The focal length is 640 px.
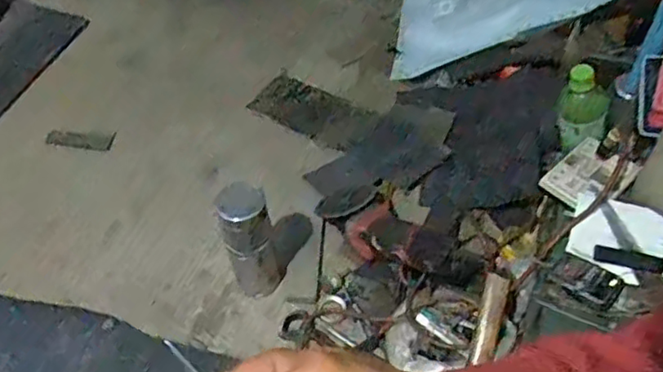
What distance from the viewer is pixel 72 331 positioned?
854 mm

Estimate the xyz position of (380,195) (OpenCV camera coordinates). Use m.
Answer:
(0.076, 0.015, 0.997)

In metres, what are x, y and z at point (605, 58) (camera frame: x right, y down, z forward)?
(0.420, -0.196, 0.980)

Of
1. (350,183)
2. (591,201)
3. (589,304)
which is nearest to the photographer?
(589,304)

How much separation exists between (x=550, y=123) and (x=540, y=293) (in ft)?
0.867

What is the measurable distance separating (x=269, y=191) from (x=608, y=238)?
0.516m

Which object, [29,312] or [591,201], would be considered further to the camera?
[29,312]

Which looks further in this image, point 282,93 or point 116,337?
point 282,93

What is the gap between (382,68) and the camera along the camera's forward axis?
116.0cm

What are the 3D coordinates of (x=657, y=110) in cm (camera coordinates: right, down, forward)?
(40.2, -9.3, 78.7)

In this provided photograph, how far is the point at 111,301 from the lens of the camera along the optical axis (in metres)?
0.881

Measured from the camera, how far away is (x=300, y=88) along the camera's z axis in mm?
1103

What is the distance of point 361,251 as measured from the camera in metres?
0.922

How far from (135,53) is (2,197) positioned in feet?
1.172

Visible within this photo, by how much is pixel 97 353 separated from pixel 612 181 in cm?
68.4

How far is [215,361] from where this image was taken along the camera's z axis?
2.815 ft

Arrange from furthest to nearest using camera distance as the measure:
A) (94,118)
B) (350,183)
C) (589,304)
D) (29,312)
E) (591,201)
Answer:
1. (94,118)
2. (350,183)
3. (29,312)
4. (591,201)
5. (589,304)

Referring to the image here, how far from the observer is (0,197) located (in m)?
1.001

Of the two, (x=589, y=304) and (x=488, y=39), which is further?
(x=488, y=39)

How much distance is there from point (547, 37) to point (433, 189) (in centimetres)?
28.1

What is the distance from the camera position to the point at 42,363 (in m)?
0.825

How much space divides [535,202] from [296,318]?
0.381m

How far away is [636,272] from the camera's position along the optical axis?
0.710 metres
